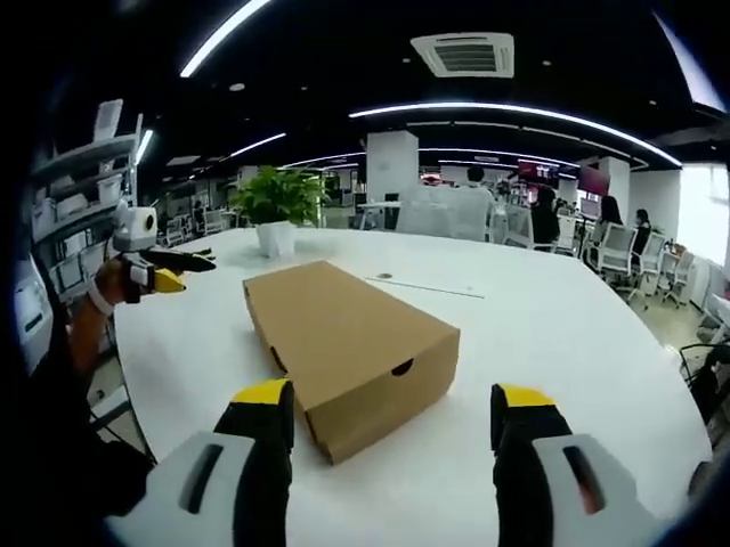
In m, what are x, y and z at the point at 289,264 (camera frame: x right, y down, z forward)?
(-0.278, -0.045, 0.702)

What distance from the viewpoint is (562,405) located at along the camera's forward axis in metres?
0.202

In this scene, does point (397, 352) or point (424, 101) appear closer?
point (397, 352)

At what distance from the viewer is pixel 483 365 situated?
0.969 feet

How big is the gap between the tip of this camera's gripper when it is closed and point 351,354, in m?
0.068

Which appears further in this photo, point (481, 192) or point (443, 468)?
point (481, 192)

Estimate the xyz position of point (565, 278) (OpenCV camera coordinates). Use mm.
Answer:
(587, -3, 597)

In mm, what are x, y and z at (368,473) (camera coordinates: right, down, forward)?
(-10, 172, 162)

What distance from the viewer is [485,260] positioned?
748 mm

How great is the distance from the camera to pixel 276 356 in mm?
187

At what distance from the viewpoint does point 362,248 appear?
0.862 metres

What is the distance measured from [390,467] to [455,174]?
5600 mm

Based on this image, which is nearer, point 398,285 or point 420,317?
point 420,317

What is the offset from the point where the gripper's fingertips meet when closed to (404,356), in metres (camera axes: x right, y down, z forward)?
(0.008, 0.006, 0.057)

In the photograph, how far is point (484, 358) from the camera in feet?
1.018

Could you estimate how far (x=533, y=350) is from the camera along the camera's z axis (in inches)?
12.30

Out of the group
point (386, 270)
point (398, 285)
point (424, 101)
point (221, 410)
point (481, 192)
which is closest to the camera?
point (221, 410)

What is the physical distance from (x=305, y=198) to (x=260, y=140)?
512.7 centimetres

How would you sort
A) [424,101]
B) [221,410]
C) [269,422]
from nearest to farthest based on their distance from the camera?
[269,422] → [221,410] → [424,101]

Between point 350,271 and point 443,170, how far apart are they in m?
5.164

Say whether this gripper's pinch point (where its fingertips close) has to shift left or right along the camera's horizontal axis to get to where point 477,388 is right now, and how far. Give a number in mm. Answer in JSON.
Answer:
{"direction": "right", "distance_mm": 109}

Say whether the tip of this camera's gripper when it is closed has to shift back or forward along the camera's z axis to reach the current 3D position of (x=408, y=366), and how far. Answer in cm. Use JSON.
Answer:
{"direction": "forward", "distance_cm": 5.5}

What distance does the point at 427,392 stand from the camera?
0.218 m

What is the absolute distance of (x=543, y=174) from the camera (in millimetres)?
2516

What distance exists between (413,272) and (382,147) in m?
4.665

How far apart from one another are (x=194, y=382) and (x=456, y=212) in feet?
3.901

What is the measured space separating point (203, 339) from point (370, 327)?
0.324 meters
